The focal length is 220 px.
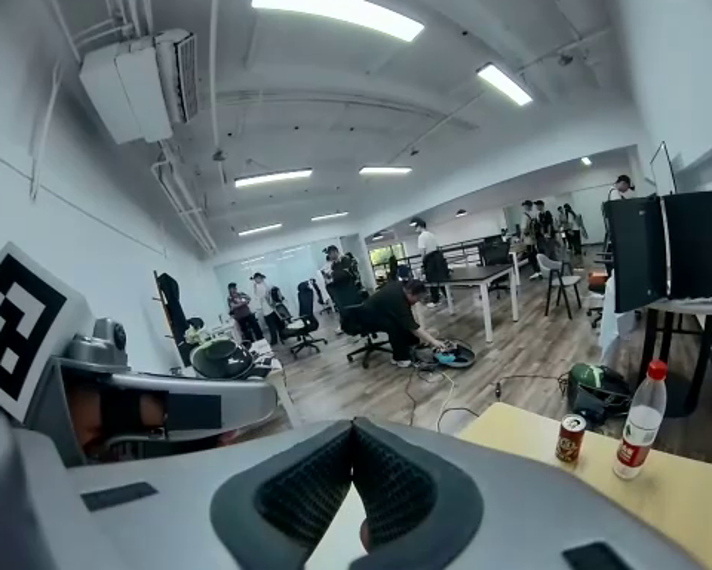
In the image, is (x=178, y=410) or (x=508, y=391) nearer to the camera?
(x=178, y=410)

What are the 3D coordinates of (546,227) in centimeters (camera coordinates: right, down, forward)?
(405.4, -130.4, 392.5)

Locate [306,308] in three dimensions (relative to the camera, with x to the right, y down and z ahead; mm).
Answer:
(-808, 368, 3565)

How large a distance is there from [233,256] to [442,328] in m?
5.06

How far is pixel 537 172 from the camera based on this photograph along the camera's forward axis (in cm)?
335.4

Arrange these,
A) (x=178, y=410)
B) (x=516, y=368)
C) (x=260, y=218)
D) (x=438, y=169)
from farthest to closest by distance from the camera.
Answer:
(x=260, y=218) → (x=438, y=169) → (x=516, y=368) → (x=178, y=410)

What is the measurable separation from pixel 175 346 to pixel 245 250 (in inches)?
145.04

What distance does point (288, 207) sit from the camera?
18.535ft

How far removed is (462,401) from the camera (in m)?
1.47

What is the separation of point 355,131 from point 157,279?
3.87 meters

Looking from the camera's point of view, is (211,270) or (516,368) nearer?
(516,368)

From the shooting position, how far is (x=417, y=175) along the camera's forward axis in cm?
528.9

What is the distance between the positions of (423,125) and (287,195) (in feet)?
12.07

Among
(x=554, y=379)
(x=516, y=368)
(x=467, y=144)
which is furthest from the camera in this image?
(x=467, y=144)

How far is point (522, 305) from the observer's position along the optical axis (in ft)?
9.61

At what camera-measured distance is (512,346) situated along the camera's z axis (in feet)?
6.48

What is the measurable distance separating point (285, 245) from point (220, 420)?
576.6 cm

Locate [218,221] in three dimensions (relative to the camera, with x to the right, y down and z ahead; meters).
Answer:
(-3.587, -1.714, 5.314)

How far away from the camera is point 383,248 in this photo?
591.8 cm

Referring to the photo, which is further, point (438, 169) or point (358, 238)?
point (358, 238)

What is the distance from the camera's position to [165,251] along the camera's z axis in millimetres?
2749

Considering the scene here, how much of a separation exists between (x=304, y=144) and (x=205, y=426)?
4.61 metres

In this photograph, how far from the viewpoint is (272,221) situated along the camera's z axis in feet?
18.10
